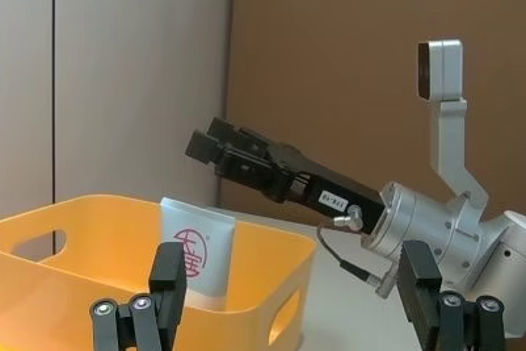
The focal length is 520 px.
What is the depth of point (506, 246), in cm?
37.8
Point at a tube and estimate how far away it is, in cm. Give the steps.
Pixel: (200, 254)
Endpoints: (189, 291), (199, 206)
Size in pixels = √((199 - 189)² + (291 - 206)²) = 86 px
Physical size ≈ 6.8 cm
Depth = focal length × physical size / size in pixels = 520 × 6.8 / 86 = 41.1 cm
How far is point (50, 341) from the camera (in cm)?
44.6
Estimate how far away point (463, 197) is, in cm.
38.0
